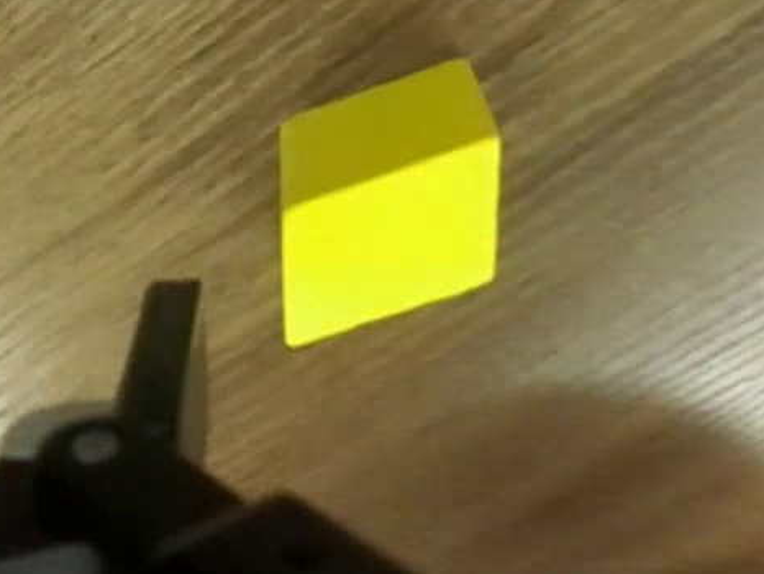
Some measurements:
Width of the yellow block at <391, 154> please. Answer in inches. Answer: Around 1.6 inches, I'd say.
